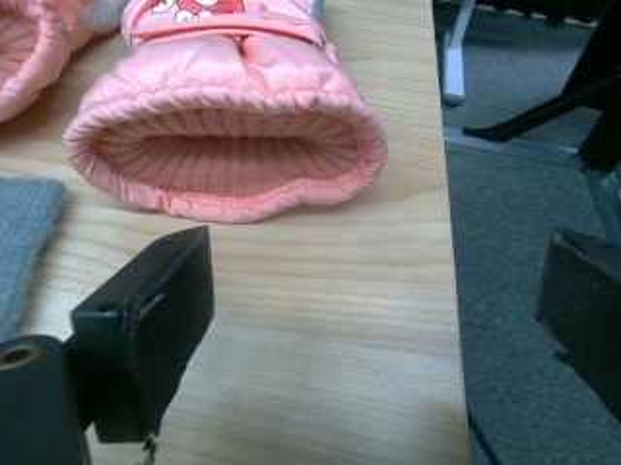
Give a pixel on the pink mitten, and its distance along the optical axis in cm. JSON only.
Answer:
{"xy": [224, 126], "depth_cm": 12.9}

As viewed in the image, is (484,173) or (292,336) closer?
(292,336)

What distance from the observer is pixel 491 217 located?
39.90 inches

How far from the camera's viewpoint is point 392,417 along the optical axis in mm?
112

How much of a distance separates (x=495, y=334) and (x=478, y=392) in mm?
129

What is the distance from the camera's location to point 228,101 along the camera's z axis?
0.382ft

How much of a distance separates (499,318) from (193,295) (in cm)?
85.9

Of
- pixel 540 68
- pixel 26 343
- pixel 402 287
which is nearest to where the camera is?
pixel 26 343

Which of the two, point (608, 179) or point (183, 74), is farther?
point (608, 179)

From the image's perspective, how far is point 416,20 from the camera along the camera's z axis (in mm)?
288

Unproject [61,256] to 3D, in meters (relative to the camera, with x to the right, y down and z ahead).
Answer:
(-0.081, 0.008, 0.141)

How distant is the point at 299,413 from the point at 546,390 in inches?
31.31

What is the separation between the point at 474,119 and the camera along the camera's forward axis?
50.41 inches

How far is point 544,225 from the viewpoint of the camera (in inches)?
39.72

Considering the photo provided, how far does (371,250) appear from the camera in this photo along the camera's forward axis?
0.150 metres

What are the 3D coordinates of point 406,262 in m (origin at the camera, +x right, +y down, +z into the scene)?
(0.034, 0.011, 0.147)

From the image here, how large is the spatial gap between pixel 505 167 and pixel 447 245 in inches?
44.08

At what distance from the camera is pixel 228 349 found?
0.403 feet
